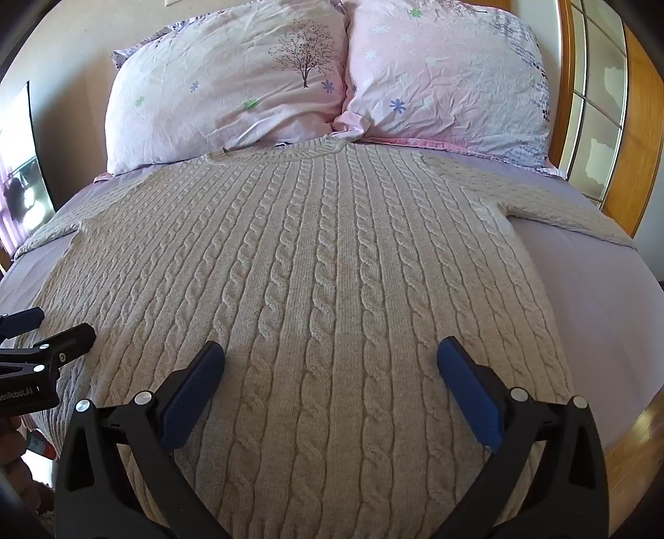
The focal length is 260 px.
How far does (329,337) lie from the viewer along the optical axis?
0.411ft

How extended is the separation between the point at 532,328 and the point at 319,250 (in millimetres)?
151

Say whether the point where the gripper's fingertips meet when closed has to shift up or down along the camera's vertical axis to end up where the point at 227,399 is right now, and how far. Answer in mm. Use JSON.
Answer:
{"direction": "down", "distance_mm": 22}

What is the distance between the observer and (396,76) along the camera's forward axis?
31.0 cm

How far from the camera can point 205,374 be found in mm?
89

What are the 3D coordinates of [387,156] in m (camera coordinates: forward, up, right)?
(0.315, 0.152, 0.075)

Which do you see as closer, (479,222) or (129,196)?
(479,222)

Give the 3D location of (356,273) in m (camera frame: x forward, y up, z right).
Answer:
(0.158, -0.002, 0.016)

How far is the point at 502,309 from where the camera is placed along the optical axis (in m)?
0.13

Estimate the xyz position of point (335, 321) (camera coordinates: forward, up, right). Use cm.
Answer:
(13.3, -2.7, 0.2)

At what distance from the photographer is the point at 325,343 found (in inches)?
4.81

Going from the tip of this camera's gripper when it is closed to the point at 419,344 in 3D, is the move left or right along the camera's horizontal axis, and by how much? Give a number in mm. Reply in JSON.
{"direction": "right", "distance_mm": 43}

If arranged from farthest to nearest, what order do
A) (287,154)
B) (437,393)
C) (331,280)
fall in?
(287,154) > (331,280) > (437,393)

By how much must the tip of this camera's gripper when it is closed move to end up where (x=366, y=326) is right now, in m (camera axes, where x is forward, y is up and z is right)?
(0.000, 0.008, 0.017)

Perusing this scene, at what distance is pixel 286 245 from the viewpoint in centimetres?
18.1

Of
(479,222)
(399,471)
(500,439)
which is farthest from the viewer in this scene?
(479,222)

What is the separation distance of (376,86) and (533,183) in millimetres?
305

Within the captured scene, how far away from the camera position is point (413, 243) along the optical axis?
0.590 feet

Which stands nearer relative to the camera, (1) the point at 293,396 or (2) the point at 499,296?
(1) the point at 293,396

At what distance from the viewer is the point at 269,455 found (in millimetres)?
82

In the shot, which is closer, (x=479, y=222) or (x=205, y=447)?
(x=205, y=447)

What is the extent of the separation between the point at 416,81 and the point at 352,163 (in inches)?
7.75

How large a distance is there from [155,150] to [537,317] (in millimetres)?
588

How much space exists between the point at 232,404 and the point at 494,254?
0.20 metres

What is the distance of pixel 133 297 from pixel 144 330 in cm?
3.8

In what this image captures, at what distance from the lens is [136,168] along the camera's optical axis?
39.4 centimetres

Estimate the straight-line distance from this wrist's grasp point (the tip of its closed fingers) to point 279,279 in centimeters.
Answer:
5.2
